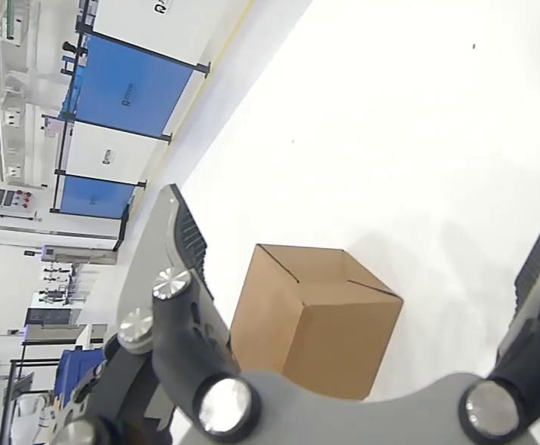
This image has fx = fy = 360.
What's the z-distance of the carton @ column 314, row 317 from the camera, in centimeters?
The depth is 22.9 cm.
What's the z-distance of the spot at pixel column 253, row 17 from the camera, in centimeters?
The depth is 308.2 cm.
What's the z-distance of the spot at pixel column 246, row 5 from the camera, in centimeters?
The depth is 337.5 cm.
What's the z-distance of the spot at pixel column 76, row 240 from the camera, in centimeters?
The depth is 557.4 cm.
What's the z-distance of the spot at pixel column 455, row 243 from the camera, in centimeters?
The depth is 21.8 cm.
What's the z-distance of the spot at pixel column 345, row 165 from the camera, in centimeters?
The depth is 33.6 cm.
